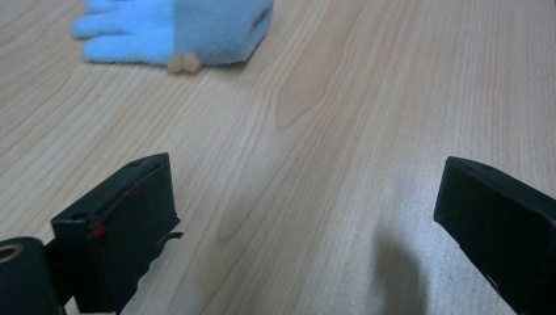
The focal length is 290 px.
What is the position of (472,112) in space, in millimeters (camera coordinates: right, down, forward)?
(97, -23, 141)

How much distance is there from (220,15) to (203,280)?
0.14 meters

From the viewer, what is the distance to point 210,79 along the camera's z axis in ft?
0.52

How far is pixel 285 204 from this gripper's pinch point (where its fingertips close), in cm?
1.4

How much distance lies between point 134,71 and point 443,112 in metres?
0.17

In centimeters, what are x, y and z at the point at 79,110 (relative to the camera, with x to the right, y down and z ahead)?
(-10.6, -2.5, 15.1)

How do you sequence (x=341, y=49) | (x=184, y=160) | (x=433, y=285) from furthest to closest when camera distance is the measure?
1. (x=341, y=49)
2. (x=184, y=160)
3. (x=433, y=285)

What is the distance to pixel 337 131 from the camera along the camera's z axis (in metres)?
0.14

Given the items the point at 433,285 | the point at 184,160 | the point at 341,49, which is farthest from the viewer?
the point at 341,49

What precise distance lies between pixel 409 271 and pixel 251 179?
0.233 feet

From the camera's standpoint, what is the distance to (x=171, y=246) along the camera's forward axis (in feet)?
0.36

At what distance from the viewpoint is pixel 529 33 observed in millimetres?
173

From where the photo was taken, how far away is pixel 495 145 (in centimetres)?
13.0

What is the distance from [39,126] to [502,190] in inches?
7.66

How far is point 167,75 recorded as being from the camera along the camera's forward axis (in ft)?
0.54

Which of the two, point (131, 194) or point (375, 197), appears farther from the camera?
point (375, 197)

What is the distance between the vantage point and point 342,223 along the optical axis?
0.371 feet

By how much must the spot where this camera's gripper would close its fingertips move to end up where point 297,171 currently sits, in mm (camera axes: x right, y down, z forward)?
(-1, -1, 13)

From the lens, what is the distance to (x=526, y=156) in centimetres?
12.7

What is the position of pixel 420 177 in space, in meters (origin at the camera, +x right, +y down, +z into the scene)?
(0.061, 0.009, 0.123)

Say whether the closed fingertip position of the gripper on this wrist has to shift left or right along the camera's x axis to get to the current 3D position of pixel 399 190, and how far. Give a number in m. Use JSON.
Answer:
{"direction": "right", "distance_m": 0.042}

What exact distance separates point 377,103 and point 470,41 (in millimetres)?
81

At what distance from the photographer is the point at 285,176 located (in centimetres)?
12.5

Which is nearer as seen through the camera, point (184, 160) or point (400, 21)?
point (184, 160)

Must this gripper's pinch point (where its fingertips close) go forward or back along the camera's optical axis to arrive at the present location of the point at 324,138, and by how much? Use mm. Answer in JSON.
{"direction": "forward", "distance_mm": 22}

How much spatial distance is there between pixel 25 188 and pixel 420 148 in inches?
7.07

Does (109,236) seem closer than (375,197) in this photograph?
Yes
